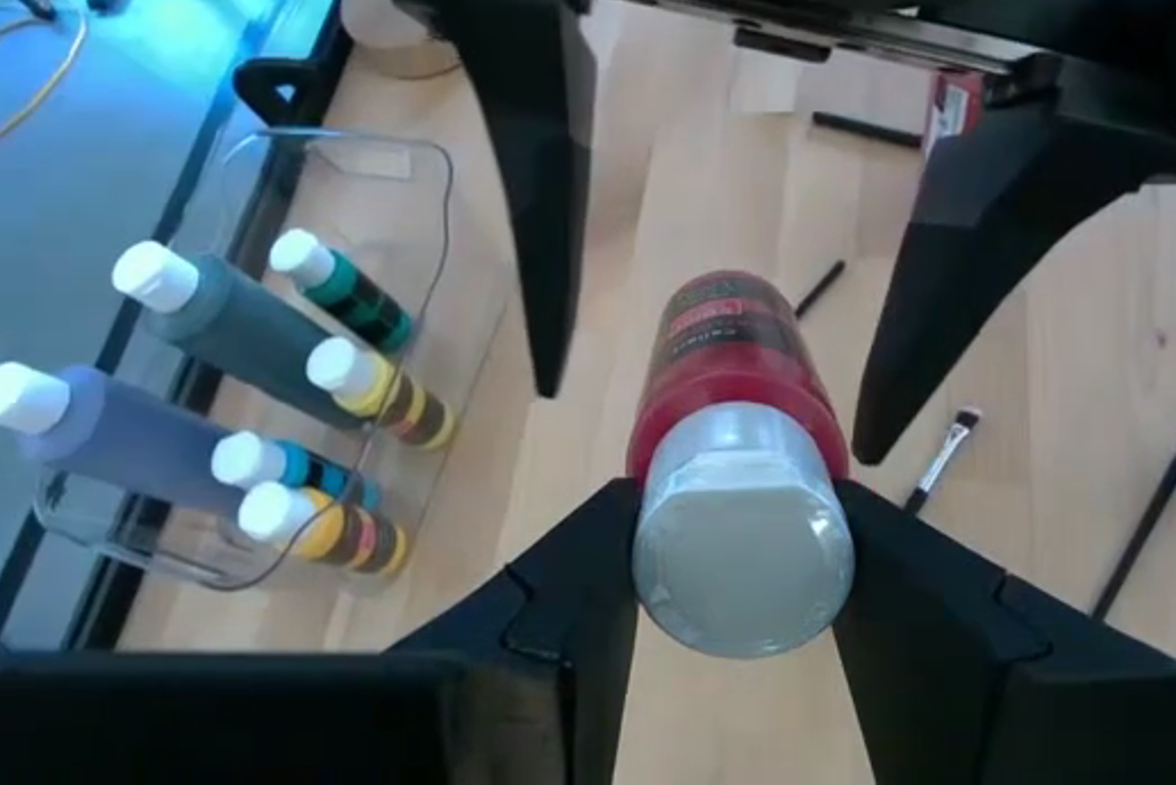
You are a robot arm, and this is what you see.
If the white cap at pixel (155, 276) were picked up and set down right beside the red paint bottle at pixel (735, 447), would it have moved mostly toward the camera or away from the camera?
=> Toward the camera.
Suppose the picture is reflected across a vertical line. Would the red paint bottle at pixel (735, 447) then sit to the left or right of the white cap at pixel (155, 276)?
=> Left.
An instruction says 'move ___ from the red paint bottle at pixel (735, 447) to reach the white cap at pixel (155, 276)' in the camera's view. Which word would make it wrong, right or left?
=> Right.
